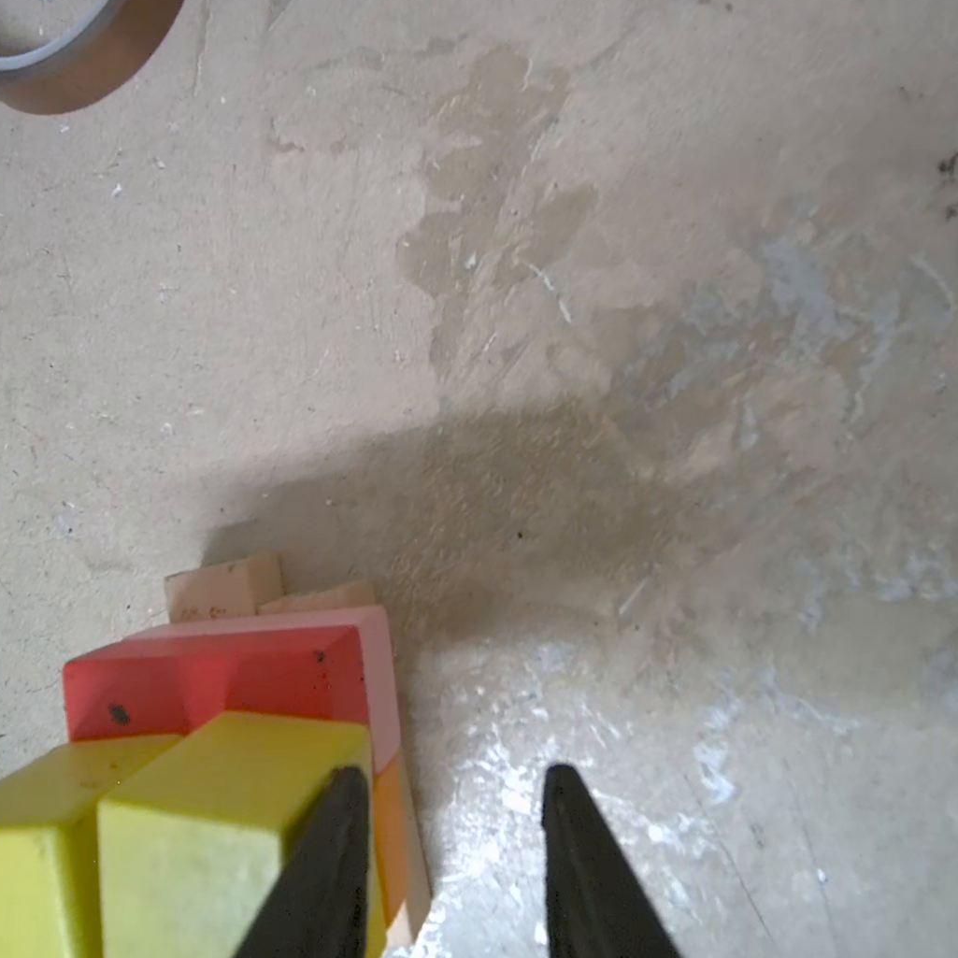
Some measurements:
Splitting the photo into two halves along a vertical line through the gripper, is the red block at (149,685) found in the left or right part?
left
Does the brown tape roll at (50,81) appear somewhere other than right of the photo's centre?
yes
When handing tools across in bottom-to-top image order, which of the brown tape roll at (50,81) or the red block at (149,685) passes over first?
the red block
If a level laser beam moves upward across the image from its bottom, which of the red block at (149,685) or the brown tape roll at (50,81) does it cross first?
the red block
